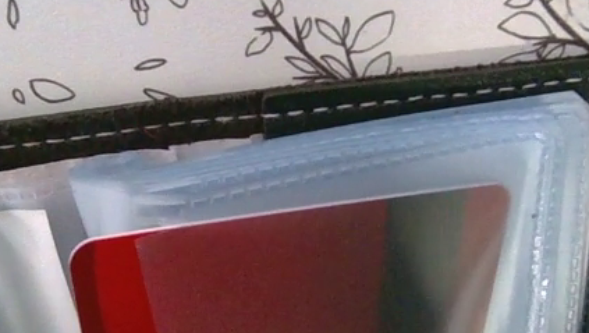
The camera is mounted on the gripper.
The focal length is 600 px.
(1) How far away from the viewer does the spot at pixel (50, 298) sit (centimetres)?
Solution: 8.1 cm
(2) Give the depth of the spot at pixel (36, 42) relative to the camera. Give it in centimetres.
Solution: 7.3 cm
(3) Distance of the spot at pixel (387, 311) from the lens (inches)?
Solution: 3.1 in
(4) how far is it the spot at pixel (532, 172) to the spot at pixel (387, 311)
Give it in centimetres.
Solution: 2.6 cm
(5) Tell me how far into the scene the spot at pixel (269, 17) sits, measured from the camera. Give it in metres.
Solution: 0.075 m
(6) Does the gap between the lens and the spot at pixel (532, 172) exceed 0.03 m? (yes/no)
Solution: Yes
